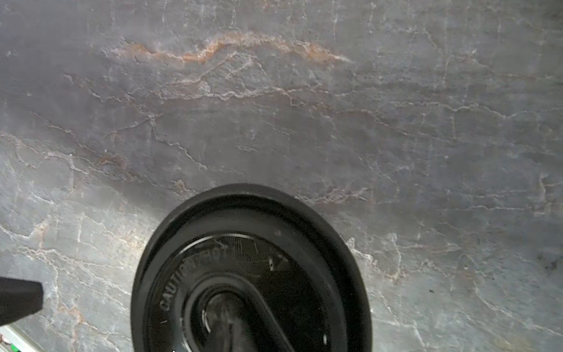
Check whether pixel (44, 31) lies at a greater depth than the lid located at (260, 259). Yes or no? yes
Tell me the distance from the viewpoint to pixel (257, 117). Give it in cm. 23
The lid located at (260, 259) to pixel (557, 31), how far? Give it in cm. 22
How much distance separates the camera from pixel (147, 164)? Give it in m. 0.24
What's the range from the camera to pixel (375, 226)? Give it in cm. 22
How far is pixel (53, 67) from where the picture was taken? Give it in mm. 244
